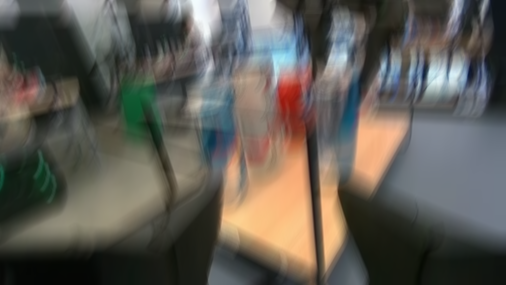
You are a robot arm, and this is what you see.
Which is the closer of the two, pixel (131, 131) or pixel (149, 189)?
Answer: pixel (149, 189)
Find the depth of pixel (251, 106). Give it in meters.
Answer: approximately 0.35 m
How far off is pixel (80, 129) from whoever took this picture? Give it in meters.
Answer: approximately 2.46 m
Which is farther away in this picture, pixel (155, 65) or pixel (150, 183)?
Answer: pixel (155, 65)
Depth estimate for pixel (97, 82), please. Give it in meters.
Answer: approximately 3.68 m
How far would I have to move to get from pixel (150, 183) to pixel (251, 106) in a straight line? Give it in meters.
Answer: approximately 2.18 m
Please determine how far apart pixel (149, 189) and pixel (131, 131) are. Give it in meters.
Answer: approximately 1.46 m
